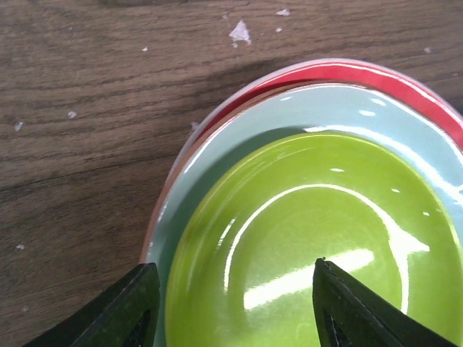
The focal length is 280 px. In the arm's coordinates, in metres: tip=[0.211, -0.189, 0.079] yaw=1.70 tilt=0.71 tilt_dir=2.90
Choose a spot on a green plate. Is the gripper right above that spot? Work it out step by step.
Green plate: pixel (311, 196)
Where the gripper would land: (216, 270)
Error right in the picture ≈ 0.049 m
Error up in the picture ≈ 0.033 m
Picture right, in the arm's axes = (cos(yaw), sin(yaw)) = (cos(1.70), sin(1.70)) = (-0.129, 0.992)
Picture up, in the arm's axes = (-sin(yaw), cos(yaw)) = (-0.992, -0.129)
Move = error right × picture right + error up × picture up = 0.049 × (-0.129, 0.992) + 0.033 × (-0.992, -0.129) = (-0.039, 0.044) m
Target = tip + move = (0.211, -0.189) + (-0.039, 0.044) = (0.172, -0.145) m
Length of the move = √((-0.039)² + 0.044²) = 0.059 m
Lined up (within 0.02 m)? 0.059 ≥ 0.02, so no
